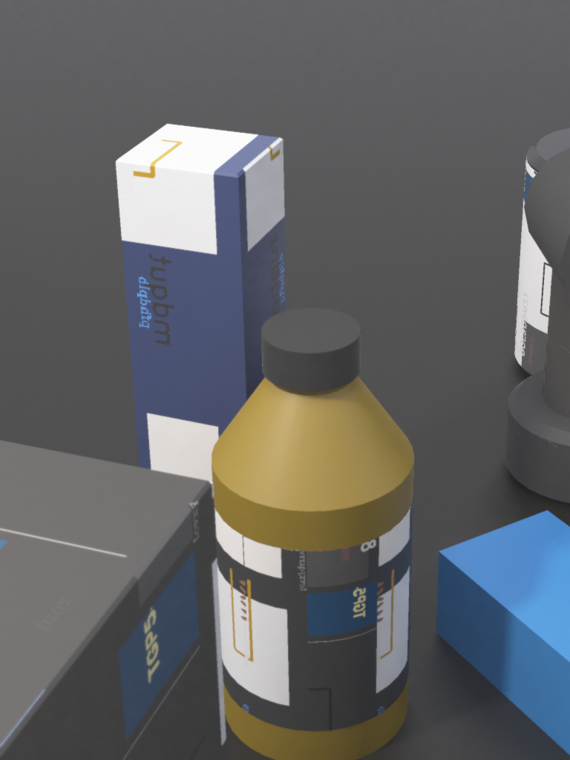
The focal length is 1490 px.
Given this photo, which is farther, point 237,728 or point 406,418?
point 406,418

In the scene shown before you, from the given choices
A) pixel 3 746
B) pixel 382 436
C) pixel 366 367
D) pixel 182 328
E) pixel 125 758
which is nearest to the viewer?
pixel 3 746

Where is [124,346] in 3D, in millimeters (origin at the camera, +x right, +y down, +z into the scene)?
(-81, -17, 754)

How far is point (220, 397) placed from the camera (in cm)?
49.5

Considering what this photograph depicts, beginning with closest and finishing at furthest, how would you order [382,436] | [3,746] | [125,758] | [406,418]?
[3,746]
[125,758]
[382,436]
[406,418]

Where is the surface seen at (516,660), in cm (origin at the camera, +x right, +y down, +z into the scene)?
(7.9, 9.5, 50.5)

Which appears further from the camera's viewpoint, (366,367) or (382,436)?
(366,367)

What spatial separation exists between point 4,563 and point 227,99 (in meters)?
0.831

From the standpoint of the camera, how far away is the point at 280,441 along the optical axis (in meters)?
0.444

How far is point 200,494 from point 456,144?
71.6 cm

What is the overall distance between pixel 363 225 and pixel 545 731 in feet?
1.442

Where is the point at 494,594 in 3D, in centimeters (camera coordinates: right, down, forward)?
(7.2, 7.3, 50.9)

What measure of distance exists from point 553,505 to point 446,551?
0.105m

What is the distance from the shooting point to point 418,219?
89.0 cm

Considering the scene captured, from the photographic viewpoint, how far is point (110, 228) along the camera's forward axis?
2.912 ft

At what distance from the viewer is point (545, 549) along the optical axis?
0.531m

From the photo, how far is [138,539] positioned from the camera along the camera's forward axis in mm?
308

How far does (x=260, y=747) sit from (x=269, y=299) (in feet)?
0.487

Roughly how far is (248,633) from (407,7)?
0.939 metres

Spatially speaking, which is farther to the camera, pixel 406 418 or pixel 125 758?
pixel 406 418

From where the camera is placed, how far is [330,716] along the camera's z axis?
0.479 metres

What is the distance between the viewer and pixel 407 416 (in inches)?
27.02

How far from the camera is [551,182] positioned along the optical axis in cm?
59.2
